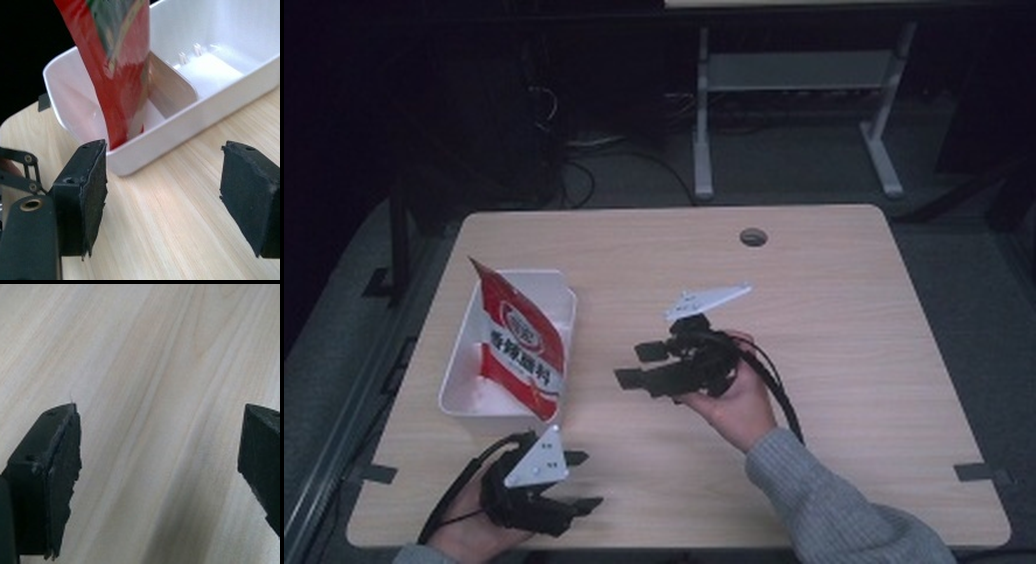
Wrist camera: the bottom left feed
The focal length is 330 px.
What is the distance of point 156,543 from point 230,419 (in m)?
0.062

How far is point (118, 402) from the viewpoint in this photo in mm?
153

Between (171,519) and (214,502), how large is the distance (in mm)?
19

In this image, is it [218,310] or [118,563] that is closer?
[118,563]

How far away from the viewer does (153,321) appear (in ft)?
0.555

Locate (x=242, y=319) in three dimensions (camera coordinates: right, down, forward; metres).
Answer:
(0.053, -0.054, 0.168)

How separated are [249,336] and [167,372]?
0.046m

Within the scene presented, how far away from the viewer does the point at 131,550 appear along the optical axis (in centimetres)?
13.0

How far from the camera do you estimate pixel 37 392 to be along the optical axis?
15.7 centimetres

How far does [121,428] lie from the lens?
0.149 m

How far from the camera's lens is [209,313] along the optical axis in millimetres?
170

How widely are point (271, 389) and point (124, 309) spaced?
0.279ft

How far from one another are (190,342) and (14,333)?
92 millimetres

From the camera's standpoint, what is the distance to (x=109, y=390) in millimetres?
156

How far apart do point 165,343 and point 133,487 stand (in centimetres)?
7.3

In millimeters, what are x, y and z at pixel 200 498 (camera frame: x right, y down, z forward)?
(25, 30, 136)

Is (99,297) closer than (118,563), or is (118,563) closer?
(118,563)

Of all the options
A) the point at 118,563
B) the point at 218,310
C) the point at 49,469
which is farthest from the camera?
the point at 218,310

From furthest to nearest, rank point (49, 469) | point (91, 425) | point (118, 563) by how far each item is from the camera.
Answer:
point (91, 425)
point (118, 563)
point (49, 469)

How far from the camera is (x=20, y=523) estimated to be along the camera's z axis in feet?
0.240

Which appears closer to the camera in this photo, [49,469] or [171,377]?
[49,469]

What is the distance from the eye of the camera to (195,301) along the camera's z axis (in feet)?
0.568

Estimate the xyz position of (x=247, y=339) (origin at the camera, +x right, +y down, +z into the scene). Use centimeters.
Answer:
(5.4, -4.2, 16.3)
